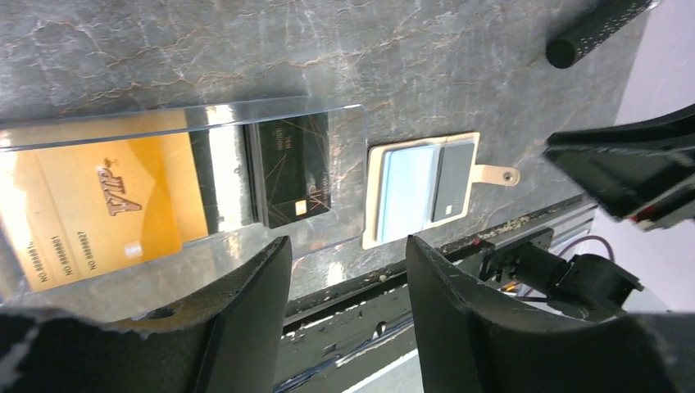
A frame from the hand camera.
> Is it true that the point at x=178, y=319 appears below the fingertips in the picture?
yes
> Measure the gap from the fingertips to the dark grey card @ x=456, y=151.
0.263 m
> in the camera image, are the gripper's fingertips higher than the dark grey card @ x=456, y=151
no
